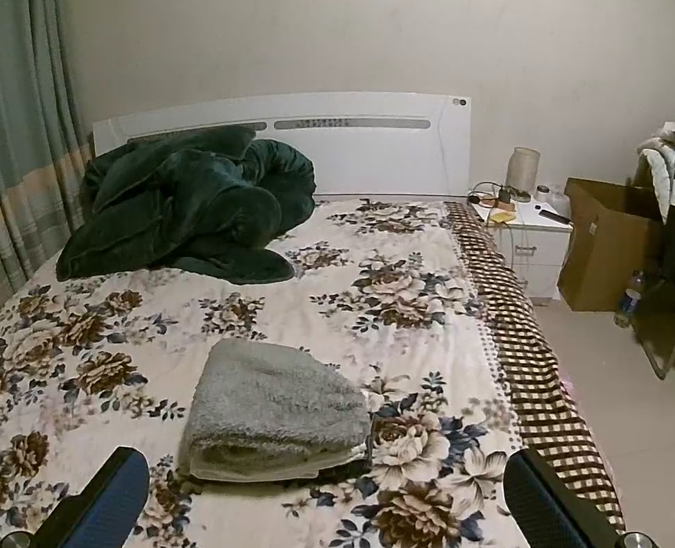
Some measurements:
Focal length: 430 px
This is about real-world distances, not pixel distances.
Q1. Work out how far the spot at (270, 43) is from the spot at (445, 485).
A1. 1936 mm

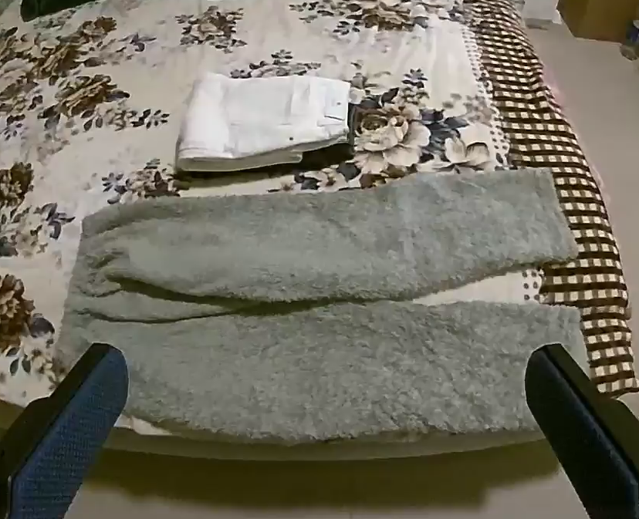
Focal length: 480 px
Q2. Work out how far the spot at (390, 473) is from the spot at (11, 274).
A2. 1010 mm

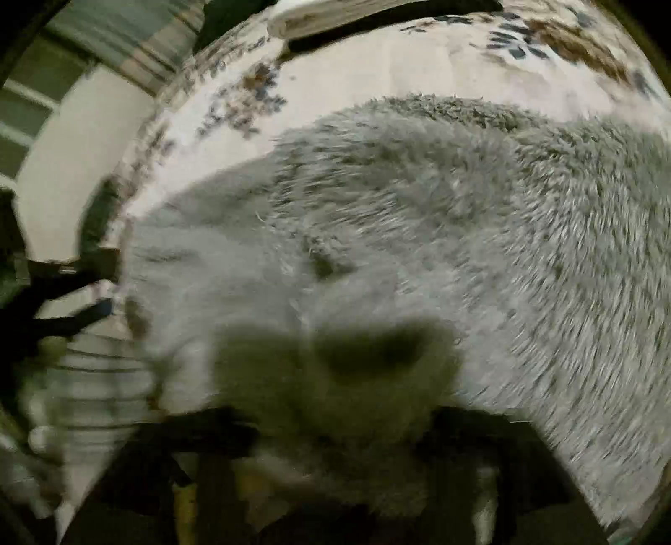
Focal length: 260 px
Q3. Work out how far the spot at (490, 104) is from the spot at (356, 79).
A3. 106 mm

